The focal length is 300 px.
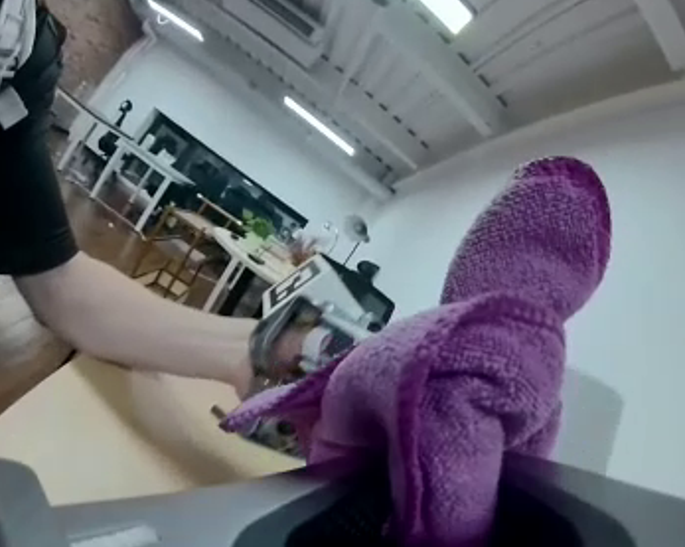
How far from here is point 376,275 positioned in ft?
10.332

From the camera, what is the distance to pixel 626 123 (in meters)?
0.981

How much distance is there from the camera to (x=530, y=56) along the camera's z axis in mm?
1558

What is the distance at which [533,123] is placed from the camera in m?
1.626

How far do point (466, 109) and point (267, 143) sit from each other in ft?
10.446

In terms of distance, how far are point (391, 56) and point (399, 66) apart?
126 mm

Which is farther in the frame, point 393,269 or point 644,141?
point 393,269

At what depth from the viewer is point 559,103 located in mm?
1510

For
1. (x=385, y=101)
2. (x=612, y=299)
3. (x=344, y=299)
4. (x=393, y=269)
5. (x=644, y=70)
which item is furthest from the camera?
(x=385, y=101)

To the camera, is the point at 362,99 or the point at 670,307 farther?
the point at 362,99

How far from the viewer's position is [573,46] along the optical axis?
4.063 ft

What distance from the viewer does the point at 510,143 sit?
1.963 meters

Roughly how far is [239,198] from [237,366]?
465.2cm

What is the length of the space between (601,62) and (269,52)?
13.259 ft

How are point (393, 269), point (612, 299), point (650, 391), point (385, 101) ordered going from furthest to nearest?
point (385, 101) → point (393, 269) → point (612, 299) → point (650, 391)

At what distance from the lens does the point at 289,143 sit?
4.543m

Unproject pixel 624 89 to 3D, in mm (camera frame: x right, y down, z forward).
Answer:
(1320, -1023, 958)

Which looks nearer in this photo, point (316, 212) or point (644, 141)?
point (644, 141)

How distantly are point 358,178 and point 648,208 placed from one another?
3.989 m

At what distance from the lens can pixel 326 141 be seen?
178.91 inches

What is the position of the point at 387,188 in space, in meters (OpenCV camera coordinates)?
(0.629, -1.268, 4.408)

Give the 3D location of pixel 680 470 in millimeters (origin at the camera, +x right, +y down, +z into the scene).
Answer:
(701, 440, 286)

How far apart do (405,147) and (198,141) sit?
9.976 feet
